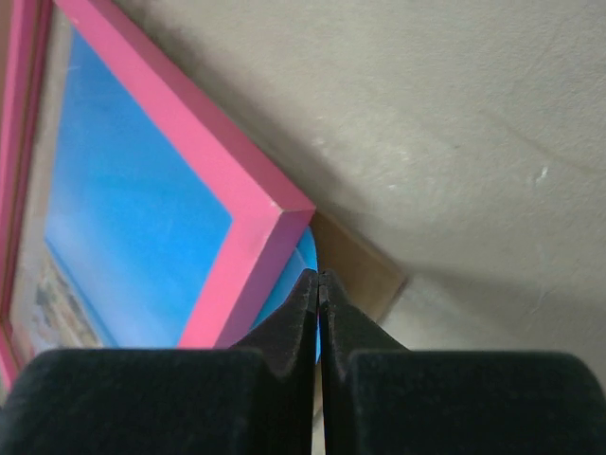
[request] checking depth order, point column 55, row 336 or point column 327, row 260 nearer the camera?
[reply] point column 327, row 260
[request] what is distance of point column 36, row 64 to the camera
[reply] about 358 millimetres
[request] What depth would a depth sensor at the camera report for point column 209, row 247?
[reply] about 229 millimetres
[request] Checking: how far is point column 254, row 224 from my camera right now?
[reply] about 172 millimetres
